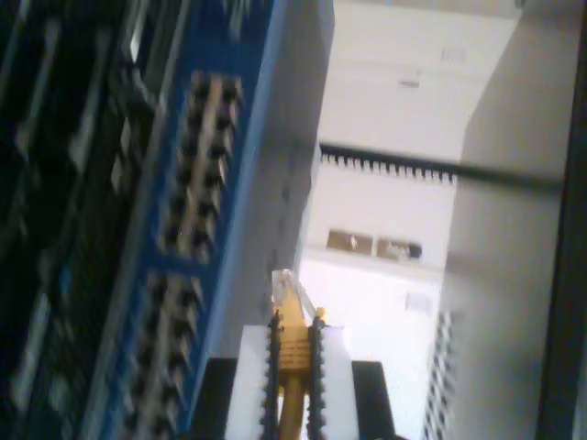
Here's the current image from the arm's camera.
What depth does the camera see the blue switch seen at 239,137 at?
approx. 27.8 centimeters
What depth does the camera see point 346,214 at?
approx. 354.7 centimeters
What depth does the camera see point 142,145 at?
approx. 27.5 centimeters
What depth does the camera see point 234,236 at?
approx. 28.0 centimeters
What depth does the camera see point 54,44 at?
approx. 26.2 centimeters
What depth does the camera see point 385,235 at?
approx. 347.2 centimeters
